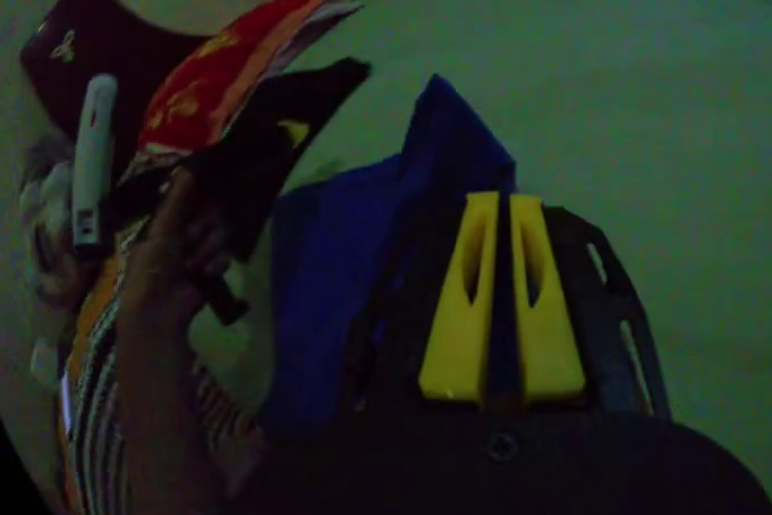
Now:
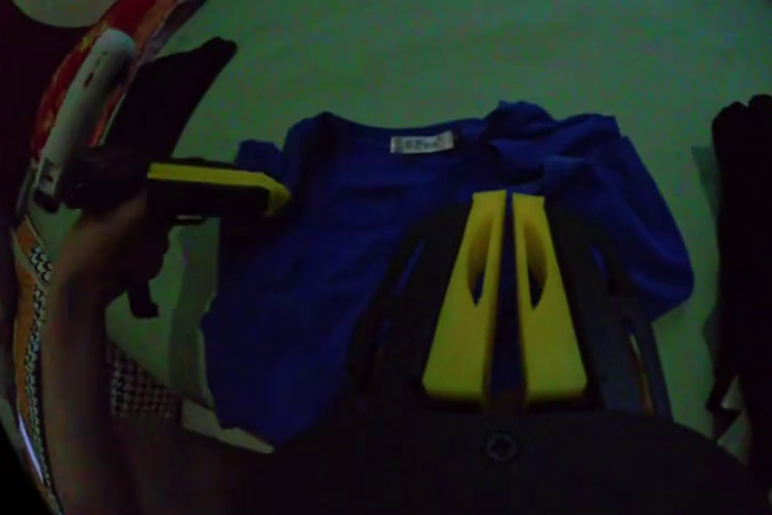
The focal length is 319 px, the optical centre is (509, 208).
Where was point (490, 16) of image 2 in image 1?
[663, 48]
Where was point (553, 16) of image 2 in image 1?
[730, 51]
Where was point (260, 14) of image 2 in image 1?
[394, 38]
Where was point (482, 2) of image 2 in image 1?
[649, 33]
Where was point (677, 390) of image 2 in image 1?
out of view
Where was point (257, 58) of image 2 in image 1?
[393, 82]
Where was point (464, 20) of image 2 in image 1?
[635, 52]
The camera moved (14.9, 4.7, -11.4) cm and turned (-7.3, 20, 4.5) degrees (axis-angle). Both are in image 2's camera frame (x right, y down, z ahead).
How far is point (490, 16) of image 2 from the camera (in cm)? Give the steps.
Same point in image 1: (663, 48)
Lens distortion: too large to triangulate
Estimated depth ≈ 79.5 cm
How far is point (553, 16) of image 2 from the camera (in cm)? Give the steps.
Same point in image 1: (730, 51)
Lens distortion: too large to triangulate
Estimated depth ≈ 82.8 cm
